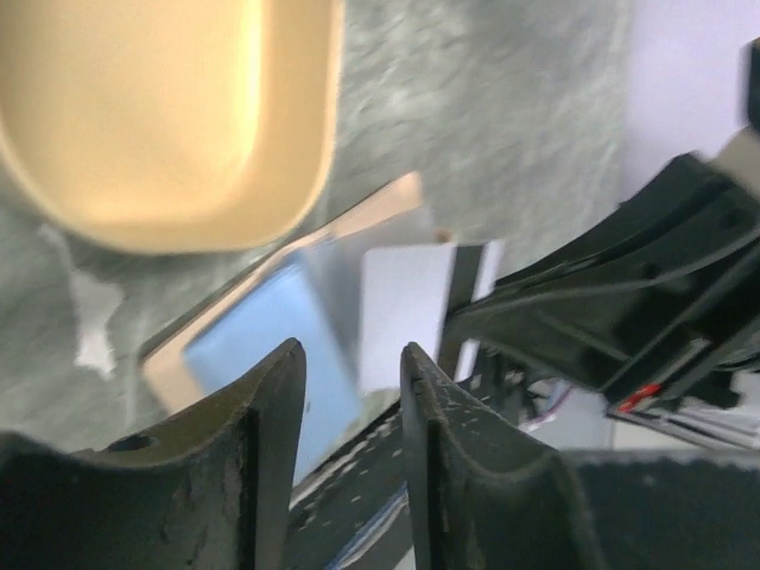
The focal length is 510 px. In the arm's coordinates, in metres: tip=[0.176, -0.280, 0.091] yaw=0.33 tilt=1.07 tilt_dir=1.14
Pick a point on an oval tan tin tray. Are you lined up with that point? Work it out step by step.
Oval tan tin tray: pixel (141, 109)
Where the gripper would land if lowered vertically: (192, 305)
Error right in the image ≈ -0.018 m
Error up in the image ≈ 0.071 m
Image right, in the arm's axes = (cos(yaw), sin(yaw)) = (cos(0.33), sin(0.33)) = (0.946, 0.324)
Image up, in the arm's axes = (-sin(yaw), cos(yaw)) = (-0.324, 0.946)
Move = error right × image right + error up × image up = -0.018 × (0.946, 0.324) + 0.071 × (-0.324, 0.946) = (-0.040, 0.061) m
Target = tip + move = (0.176, -0.280) + (-0.040, 0.061) = (0.136, -0.219) m
Length of the move = √((-0.040)² + 0.061²) = 0.073 m
Lined up (within 0.02 m)? 0.073 ≥ 0.02, so no
